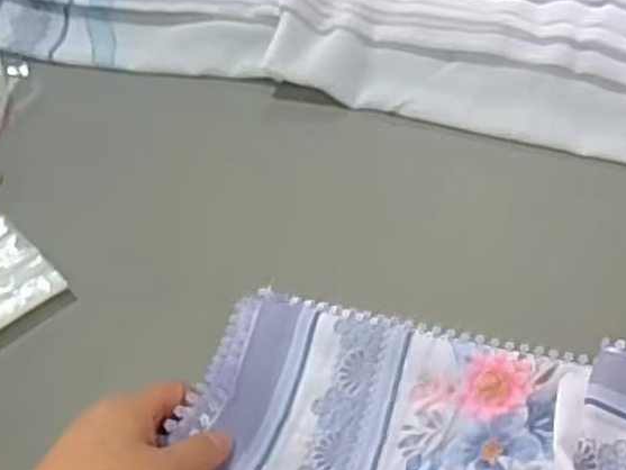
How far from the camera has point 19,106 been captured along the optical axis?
629 millimetres

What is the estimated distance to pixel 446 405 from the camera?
441 mm

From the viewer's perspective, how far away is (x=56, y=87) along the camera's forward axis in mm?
640

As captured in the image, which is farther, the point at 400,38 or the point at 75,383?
the point at 400,38

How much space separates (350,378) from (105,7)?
0.359 meters

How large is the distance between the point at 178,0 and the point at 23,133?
0.146 meters

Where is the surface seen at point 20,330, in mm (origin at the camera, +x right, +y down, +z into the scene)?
(-167, 57, 510)

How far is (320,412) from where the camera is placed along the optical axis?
1.474 feet

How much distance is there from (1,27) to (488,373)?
45.6 cm

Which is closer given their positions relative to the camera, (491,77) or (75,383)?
(75,383)

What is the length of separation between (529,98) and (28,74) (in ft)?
1.176

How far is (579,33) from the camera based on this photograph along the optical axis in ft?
1.824

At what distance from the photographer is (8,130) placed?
0.615 m

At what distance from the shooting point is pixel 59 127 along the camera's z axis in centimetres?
61.2

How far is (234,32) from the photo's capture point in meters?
0.634

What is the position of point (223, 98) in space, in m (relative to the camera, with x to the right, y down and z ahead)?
(-0.060, -0.095, 0.616)

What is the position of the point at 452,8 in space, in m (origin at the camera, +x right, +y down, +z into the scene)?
(0.101, -0.159, 0.594)

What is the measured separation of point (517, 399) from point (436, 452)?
53mm

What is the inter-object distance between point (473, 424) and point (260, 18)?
34.7 cm

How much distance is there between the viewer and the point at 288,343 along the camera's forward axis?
1.554ft
